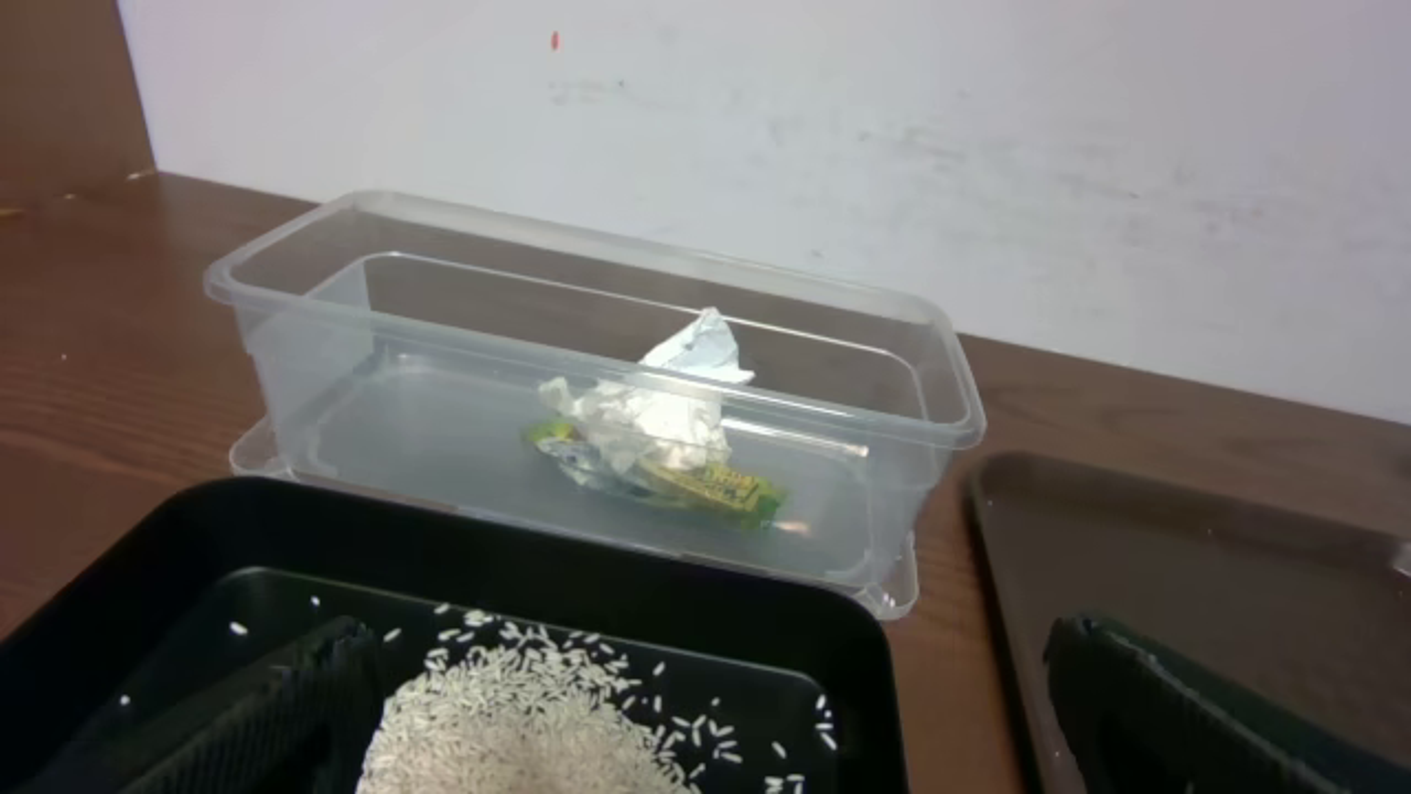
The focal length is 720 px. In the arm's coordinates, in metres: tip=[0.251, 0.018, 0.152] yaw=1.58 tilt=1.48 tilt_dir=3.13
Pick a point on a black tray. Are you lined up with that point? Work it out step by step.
Black tray: at (252, 543)
Spot straight below the gripper: below the image
Gap right in the image ~ -0.156 m
Gap up in the image ~ 0.146 m
Image right, in the arm's axes = (cos(yaw), sin(yaw)) = (cos(1.58), sin(1.58)) = (-0.009, 1.000)
Image up, in the arm's axes = (-sin(yaw), cos(yaw)) = (-1.000, -0.009)
Move = gap right * image right + gap up * image up = -0.156 * (-0.009, 1.000) + 0.146 * (-1.000, -0.009) = (-0.145, -0.157) m
Goal = tip + move = (0.251, 0.018) + (-0.145, -0.157) = (0.106, -0.139) m
Length of the move = sqrt((-0.145)**2 + (-0.157)**2) = 0.214 m
Lined up (within 0.02 m)? 0.214 >= 0.02, so no
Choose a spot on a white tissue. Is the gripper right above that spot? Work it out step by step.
White tissue: at (644, 422)
Spot straight below the gripper: below the image
Gap right in the image ~ -0.009 m
Gap up in the image ~ 0.173 m
Image right, in the arm's axes = (cos(yaw), sin(yaw)) = (cos(1.58), sin(1.58)) = (-0.009, 1.000)
Image up, in the arm's axes = (-sin(yaw), cos(yaw)) = (-1.000, -0.009)
Move = gap right * image right + gap up * image up = -0.009 * (-0.009, 1.000) + 0.173 * (-1.000, -0.009) = (-0.173, -0.011) m
Goal = tip + move = (0.251, 0.018) + (-0.173, -0.011) = (0.078, 0.007) m
Length of the move = sqrt((-0.173)**2 + (-0.011)**2) = 0.173 m
Lined up (within 0.02 m)? 0.173 >= 0.02, so no
